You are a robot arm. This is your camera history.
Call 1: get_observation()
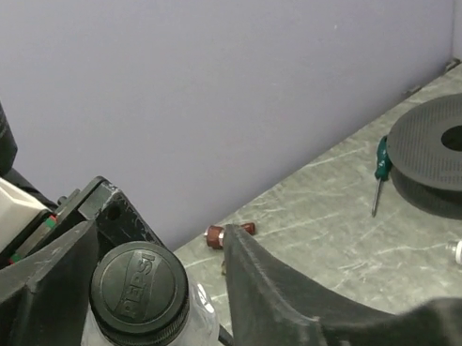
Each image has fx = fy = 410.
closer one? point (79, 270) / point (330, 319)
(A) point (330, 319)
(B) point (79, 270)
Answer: A
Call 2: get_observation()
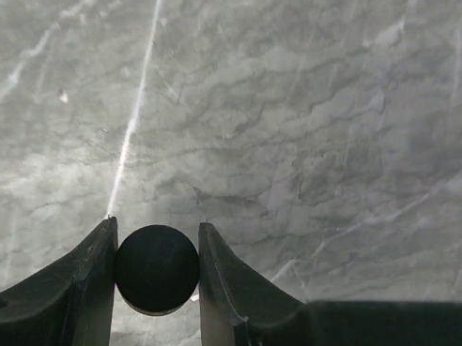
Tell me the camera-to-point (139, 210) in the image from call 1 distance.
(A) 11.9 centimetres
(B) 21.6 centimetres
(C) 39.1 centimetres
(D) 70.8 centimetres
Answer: D
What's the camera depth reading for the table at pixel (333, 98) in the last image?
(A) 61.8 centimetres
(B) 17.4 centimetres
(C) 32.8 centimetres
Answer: B
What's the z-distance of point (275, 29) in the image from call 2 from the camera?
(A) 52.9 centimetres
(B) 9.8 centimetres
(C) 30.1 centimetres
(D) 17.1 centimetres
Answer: D
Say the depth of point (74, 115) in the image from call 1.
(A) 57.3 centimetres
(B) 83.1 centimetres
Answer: A
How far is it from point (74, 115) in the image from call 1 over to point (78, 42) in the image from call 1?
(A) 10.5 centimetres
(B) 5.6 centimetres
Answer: A
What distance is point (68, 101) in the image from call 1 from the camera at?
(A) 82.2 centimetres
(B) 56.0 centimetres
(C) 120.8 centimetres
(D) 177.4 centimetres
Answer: B
